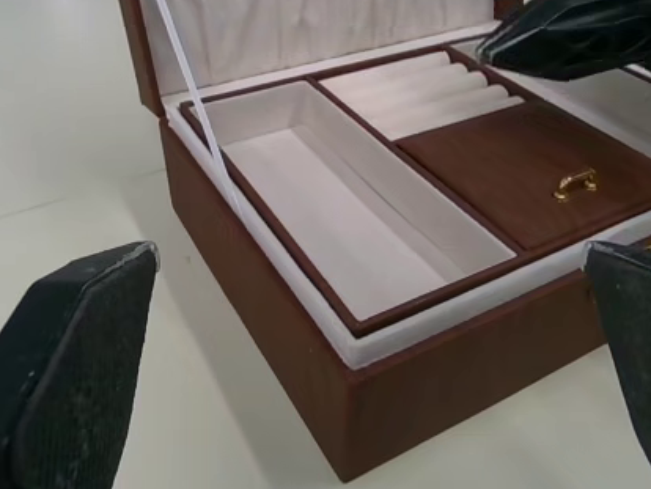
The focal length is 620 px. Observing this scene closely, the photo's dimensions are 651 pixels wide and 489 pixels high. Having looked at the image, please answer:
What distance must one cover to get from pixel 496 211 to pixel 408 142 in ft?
0.178

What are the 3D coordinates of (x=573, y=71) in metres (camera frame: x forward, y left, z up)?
(0.215, -0.087, 0.061)

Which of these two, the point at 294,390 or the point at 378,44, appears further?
the point at 378,44

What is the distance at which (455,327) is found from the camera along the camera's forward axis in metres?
0.182

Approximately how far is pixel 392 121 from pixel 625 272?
18.7cm

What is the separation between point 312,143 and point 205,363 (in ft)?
0.367

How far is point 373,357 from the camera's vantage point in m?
0.172

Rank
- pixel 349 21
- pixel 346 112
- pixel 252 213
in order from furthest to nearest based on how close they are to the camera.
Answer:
pixel 349 21 > pixel 346 112 > pixel 252 213

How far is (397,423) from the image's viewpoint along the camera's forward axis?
19.0 cm

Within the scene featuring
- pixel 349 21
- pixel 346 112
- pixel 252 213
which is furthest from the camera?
pixel 349 21

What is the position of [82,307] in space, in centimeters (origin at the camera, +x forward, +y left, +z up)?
(7.3, 2.8, -0.7)

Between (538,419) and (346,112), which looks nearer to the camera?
(538,419)

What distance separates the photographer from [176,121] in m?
0.265

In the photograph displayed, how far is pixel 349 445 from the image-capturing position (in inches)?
7.28

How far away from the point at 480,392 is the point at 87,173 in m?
0.243

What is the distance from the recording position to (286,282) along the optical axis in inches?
7.49

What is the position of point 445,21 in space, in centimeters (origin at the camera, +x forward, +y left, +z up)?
(35.8, -7.0, 13.1)

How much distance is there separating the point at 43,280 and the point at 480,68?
269 millimetres

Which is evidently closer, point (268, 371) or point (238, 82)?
point (268, 371)

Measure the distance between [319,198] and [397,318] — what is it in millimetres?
88

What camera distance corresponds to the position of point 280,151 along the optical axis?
0.939 feet

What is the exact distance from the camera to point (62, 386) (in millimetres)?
66

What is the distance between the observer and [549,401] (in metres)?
0.225
